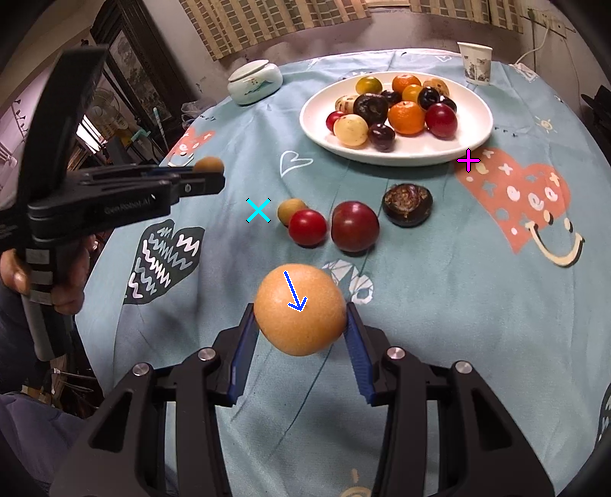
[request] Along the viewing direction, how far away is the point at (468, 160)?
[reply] 189 mm
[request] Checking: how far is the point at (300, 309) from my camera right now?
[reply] 96 mm
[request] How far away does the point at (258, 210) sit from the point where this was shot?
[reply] 252 mm
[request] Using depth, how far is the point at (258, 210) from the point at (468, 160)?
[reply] 238 mm
